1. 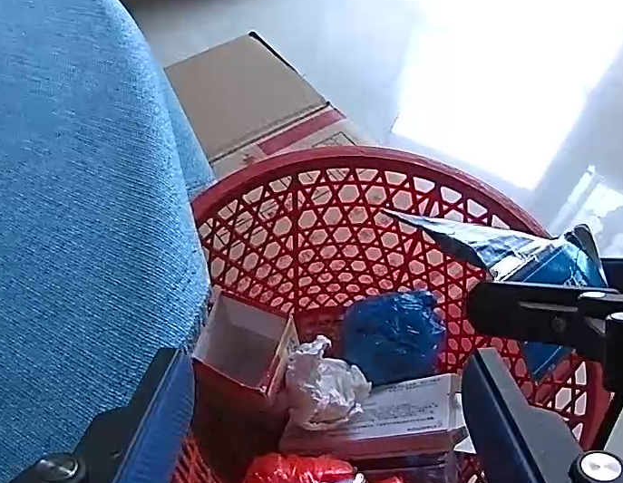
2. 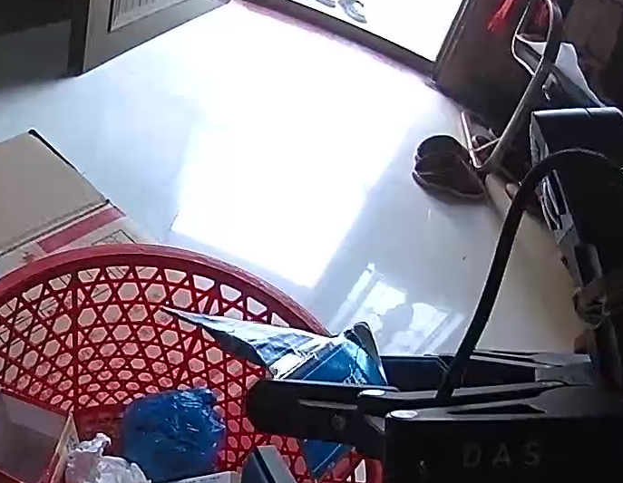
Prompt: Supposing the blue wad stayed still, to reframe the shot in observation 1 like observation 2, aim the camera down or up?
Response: up

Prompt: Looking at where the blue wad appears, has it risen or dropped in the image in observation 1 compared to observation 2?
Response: risen

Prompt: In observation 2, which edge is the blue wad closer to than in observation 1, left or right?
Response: left

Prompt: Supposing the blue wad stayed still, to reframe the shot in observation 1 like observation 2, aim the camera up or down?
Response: up

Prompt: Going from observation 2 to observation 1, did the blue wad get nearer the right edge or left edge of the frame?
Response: right edge

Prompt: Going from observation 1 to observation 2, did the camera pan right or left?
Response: right

